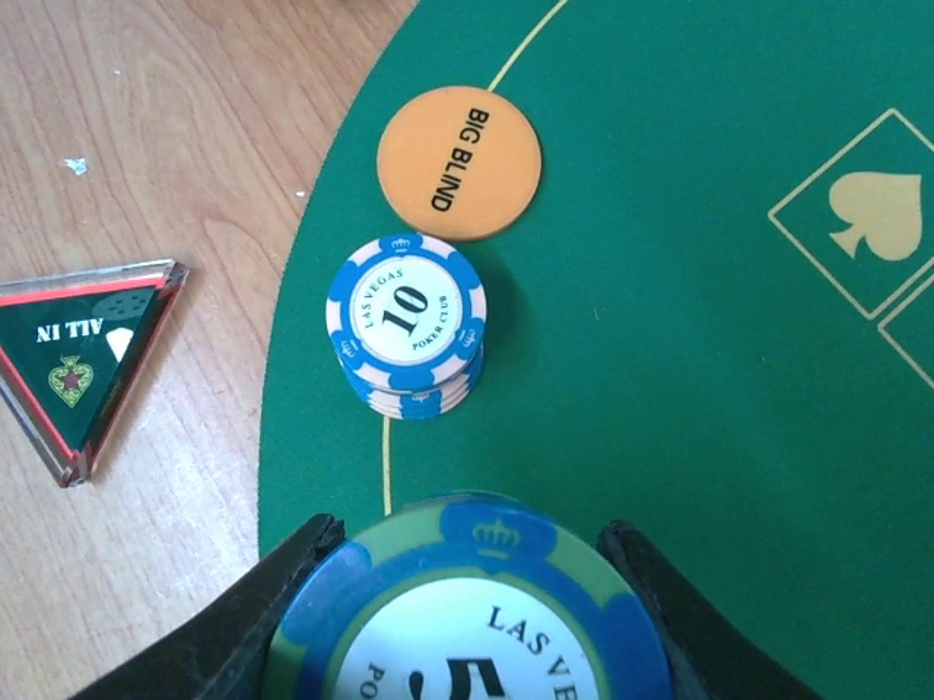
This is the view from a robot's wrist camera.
To bring the orange Big Blind disc at x=458, y=159 to the red-edged triangle at x=79, y=331, should the robot move it toward the left or the right side of the image? left
Is a gripper opening of 8.8 cm too small to fit around the orange Big Blind disc at x=458, y=159? no
Toward the red-edged triangle at x=79, y=331 in the image: is the orange Big Blind disc at x=458, y=159 moved up or down? down
